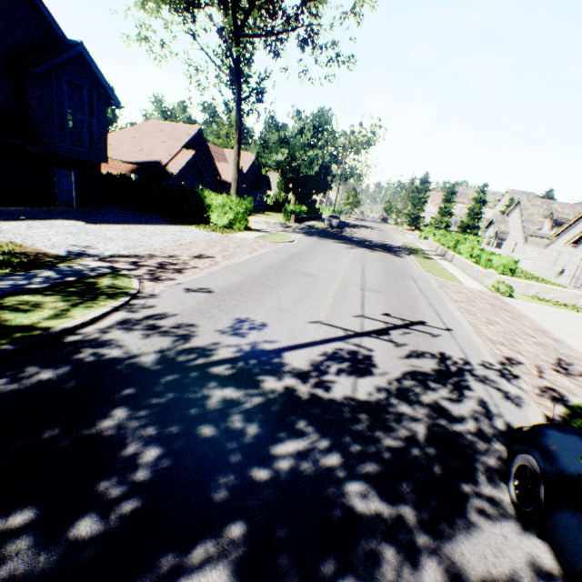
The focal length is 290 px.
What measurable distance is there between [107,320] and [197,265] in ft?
17.1

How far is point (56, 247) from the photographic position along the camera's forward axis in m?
10.4

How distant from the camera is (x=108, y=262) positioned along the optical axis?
31.8 feet

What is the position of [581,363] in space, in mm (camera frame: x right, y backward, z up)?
(8432, -8445, -2098)

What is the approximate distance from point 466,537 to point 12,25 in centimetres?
2417

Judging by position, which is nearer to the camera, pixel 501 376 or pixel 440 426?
pixel 440 426

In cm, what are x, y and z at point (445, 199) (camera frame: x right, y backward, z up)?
(3185, -6012, 1888)

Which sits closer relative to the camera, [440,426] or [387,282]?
[440,426]

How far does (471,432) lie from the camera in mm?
4809

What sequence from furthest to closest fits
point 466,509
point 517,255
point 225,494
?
point 517,255 > point 466,509 > point 225,494

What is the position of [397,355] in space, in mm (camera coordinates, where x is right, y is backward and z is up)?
(2560, -6973, -1536)

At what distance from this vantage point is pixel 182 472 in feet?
10.9

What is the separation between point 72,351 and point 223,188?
109 feet

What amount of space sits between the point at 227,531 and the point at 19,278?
7942 millimetres

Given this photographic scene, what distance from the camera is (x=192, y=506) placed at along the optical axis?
3.00 meters

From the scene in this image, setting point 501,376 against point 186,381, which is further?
point 501,376

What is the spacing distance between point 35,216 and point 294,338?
15.6 metres

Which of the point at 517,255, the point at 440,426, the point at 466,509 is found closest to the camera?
the point at 466,509

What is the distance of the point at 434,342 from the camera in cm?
806

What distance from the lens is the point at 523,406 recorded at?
18.9 ft

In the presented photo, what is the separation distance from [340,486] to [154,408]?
8.89ft

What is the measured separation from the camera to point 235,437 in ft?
12.8

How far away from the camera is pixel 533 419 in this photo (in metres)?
5.43
